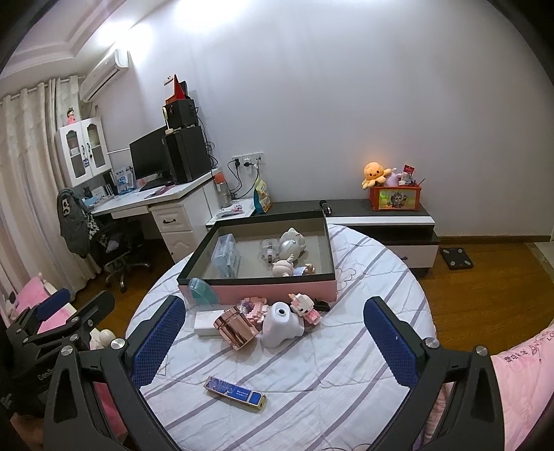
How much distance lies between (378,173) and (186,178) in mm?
1228

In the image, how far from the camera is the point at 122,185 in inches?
73.10

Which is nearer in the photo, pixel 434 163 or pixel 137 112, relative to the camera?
pixel 434 163

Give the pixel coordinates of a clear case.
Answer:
(227,257)

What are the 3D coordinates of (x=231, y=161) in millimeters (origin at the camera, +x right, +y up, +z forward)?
(-311, 571, 1511)

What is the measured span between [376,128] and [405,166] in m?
0.32

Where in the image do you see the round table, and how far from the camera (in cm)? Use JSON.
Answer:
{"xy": [346, 364], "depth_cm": 22.6}

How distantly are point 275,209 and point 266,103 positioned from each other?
748mm

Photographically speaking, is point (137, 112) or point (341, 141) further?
point (137, 112)

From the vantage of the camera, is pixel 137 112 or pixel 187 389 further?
pixel 137 112

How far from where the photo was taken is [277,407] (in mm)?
193

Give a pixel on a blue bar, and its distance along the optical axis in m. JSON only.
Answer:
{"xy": [235, 392], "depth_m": 0.208}

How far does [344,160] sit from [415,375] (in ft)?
4.75

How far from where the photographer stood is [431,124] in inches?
38.83

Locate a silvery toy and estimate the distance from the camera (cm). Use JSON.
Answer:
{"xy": [291, 245], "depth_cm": 41.0}

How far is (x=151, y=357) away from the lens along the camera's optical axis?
68 mm

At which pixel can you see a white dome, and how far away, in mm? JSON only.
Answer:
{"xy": [280, 324], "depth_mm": 261}

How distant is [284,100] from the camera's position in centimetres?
120.2

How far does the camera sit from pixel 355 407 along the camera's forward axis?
17.3 cm

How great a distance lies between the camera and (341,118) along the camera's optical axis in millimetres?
1175

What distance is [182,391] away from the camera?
0.715 feet

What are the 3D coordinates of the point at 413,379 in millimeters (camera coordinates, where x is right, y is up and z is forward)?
(52, -52, 53)

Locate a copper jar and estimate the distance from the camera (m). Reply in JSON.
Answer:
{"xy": [237, 328], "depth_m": 0.268}
